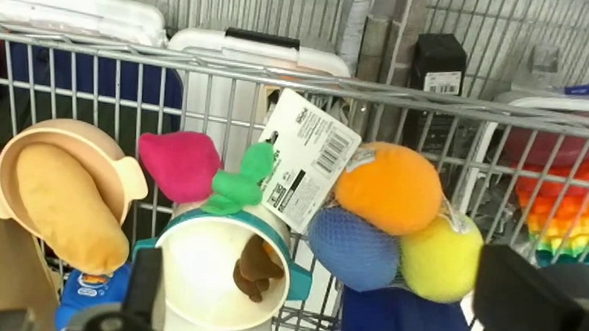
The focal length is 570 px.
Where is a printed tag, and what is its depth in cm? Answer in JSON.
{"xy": [316, 142], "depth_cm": 46.2}
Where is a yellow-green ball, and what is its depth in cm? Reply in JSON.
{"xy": [441, 251], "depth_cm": 45.8}
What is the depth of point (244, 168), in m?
0.49
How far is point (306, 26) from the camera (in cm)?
110.0
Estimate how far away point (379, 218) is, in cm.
44.5
